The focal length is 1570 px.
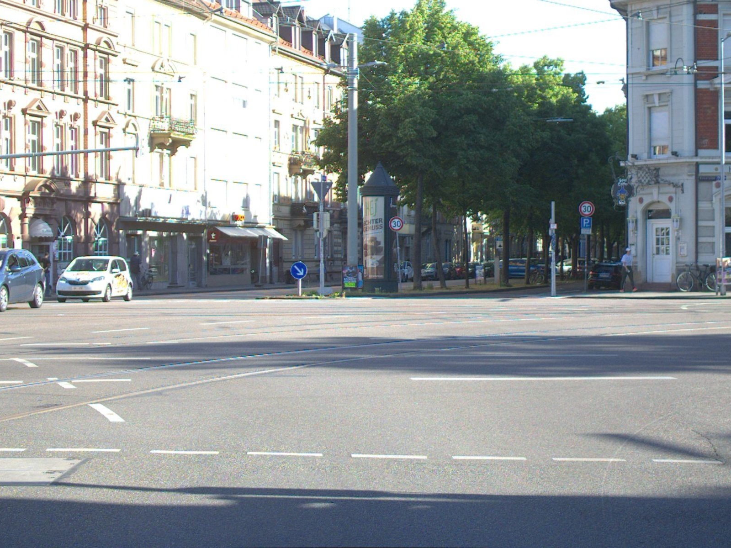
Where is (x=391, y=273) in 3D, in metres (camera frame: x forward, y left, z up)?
(65.07, -1.09, 0.03)

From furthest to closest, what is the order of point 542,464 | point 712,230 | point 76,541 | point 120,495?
point 712,230 → point 542,464 → point 120,495 → point 76,541

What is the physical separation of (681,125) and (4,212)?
27622 mm

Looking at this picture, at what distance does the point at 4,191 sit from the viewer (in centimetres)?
6477

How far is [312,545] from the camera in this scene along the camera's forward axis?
7.80 meters

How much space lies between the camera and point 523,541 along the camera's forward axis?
26.4 ft

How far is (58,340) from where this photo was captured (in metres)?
24.0

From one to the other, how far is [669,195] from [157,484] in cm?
5095

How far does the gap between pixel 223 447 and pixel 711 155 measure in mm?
48382

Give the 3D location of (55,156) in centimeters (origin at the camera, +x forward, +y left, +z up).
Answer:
(6943, 1378, 517)

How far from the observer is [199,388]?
15.8m

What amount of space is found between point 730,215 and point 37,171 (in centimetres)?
2934

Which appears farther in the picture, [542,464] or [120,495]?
[542,464]

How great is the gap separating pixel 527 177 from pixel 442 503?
66.6 m

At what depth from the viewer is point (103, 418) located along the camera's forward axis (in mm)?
12910

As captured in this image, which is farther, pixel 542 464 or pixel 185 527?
pixel 542 464

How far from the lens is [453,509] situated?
8.90m

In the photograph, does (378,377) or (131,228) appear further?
(131,228)

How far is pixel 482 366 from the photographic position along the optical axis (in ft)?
61.3

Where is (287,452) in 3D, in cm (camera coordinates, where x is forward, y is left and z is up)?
(1107, 55, -125)

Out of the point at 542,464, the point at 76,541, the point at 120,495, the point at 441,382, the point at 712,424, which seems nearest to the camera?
the point at 76,541

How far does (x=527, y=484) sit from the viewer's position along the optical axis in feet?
32.5

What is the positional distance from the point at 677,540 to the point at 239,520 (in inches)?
91.7
